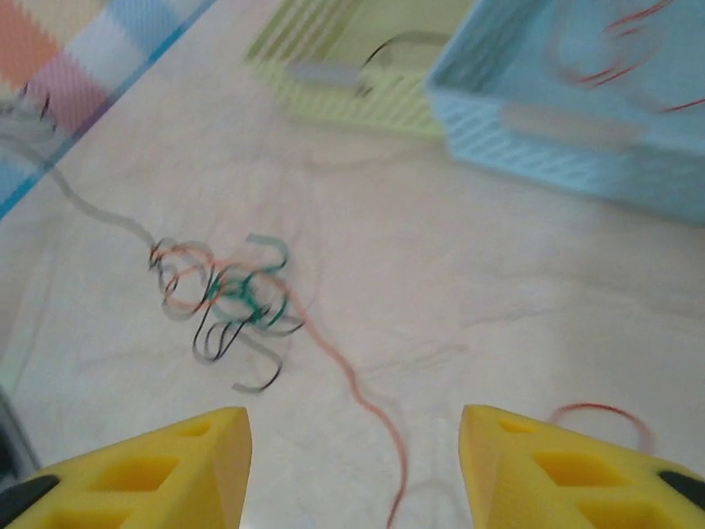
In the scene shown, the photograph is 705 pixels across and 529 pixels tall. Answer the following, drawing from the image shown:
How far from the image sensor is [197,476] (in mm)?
66

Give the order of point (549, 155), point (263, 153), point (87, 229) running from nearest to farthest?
point (549, 155) < point (263, 153) < point (87, 229)

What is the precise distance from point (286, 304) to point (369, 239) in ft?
0.287

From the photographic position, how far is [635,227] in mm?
291

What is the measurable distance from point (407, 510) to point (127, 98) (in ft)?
2.142

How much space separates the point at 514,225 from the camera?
0.322 meters

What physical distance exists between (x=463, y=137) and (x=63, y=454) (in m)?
0.424

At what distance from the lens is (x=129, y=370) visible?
0.387m

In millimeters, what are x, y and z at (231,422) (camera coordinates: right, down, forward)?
(-22, 30, 83)

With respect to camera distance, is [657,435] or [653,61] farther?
[653,61]

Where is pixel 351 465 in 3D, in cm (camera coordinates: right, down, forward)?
(0.3, 13.1, 28.2)

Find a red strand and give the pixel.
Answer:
(355, 386)

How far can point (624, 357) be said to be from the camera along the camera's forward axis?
0.258 m

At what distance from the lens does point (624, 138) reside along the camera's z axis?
0.235 m

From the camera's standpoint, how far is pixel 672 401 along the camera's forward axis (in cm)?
23.9

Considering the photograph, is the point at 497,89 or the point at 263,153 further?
the point at 263,153

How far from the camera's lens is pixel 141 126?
0.581m

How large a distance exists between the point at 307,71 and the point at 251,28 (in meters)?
0.306
